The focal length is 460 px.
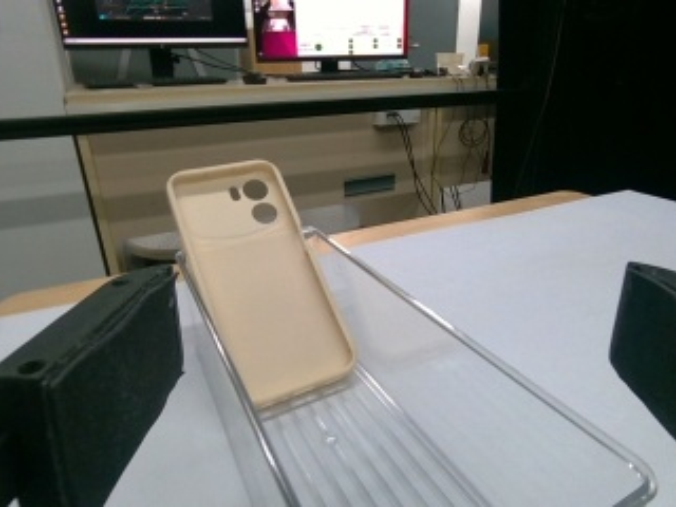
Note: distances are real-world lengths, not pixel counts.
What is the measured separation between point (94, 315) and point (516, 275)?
0.41m

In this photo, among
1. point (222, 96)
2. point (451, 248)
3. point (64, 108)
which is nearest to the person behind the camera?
point (451, 248)

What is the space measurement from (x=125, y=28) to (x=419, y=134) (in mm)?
1088

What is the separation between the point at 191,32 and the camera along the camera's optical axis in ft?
5.39

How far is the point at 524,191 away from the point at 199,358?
1.49m

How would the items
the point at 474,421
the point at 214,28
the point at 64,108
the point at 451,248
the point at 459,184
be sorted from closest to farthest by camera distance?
the point at 474,421
the point at 451,248
the point at 64,108
the point at 214,28
the point at 459,184

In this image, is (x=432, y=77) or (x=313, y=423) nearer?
(x=313, y=423)

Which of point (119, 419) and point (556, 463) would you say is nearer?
point (119, 419)

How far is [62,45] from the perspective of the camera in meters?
1.50

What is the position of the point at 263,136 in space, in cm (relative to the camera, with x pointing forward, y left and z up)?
(147.9, 24.0, 37.7)

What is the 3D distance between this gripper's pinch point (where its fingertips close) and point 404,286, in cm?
30.1

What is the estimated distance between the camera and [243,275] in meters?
0.30

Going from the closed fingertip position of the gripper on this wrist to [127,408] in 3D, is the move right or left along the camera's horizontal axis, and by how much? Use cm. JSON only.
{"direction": "left", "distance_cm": 4.5}

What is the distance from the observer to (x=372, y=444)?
241mm

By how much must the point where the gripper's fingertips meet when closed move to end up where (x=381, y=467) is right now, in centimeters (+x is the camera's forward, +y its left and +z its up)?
(11.3, -1.0, -9.9)

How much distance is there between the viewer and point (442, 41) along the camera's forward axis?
3.25m

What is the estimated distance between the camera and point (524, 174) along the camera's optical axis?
155.5 cm

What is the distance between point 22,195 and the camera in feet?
4.02

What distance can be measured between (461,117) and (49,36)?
1.37 m

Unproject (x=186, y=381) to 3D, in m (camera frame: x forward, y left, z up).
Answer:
(0.300, 0.098, -0.084)

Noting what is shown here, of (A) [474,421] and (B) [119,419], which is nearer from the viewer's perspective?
(B) [119,419]

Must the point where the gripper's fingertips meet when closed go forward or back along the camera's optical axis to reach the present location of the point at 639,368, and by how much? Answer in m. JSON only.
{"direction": "back", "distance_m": 0.031}

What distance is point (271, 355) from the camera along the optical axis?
0.917ft

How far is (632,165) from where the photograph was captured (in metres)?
1.39

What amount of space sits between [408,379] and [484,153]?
1.76m

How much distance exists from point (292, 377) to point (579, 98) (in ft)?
5.11

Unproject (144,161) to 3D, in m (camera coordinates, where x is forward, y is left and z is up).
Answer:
(1.358, 0.569, 0.271)
